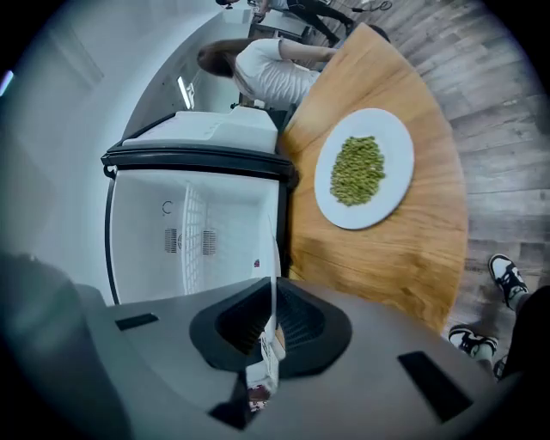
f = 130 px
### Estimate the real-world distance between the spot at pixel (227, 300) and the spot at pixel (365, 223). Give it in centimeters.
It comes to 14.1 centimeters.

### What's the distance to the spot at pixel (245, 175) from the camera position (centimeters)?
Roughly 28.3 centimeters.

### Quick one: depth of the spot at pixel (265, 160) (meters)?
That's 0.256 meters.

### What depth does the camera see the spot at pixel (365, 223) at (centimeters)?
Approximately 12.2 centimeters.

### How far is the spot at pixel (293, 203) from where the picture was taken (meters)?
Maybe 0.327 meters.

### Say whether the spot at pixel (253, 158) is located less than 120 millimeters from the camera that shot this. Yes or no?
no

